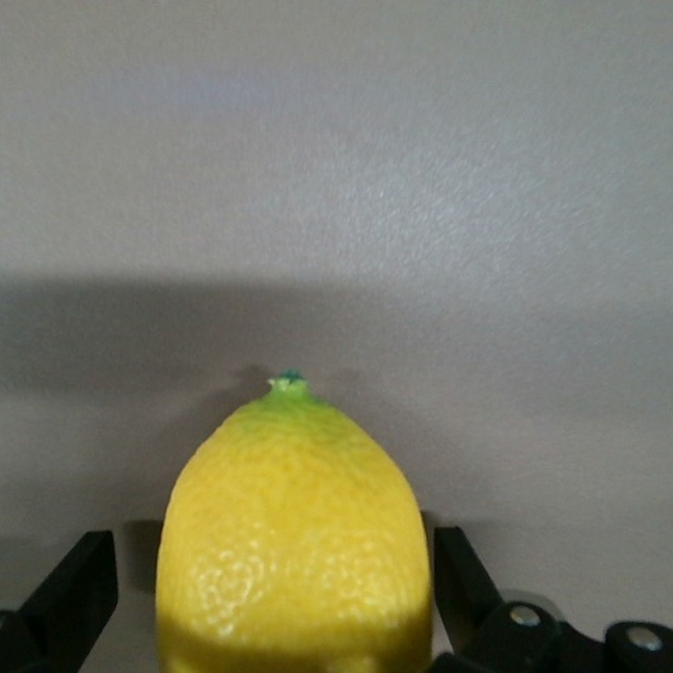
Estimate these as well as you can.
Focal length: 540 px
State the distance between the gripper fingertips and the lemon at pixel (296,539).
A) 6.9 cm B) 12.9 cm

A)

